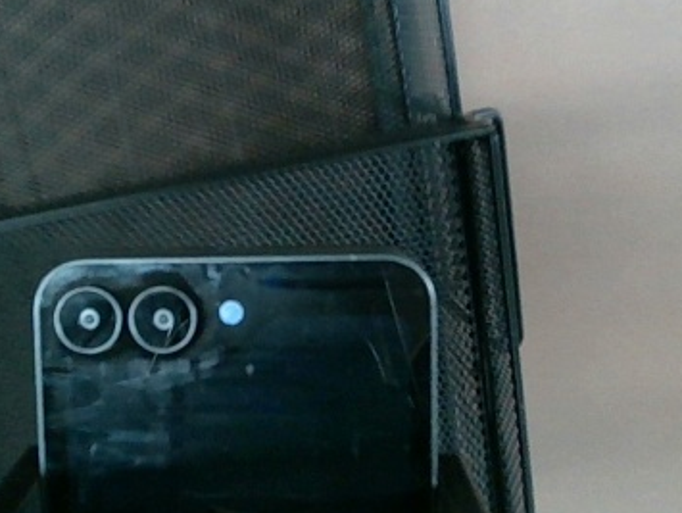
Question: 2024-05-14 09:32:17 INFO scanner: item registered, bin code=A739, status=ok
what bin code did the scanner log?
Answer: the logged bin code is A739.

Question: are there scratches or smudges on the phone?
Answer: yes, quite a few

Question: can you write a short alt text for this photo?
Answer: a scuffed phone with two camera lenses in front of a dark mesh holder on a pale surface.

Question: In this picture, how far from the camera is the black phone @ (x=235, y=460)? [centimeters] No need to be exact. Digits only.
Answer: 14

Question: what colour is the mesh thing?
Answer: black

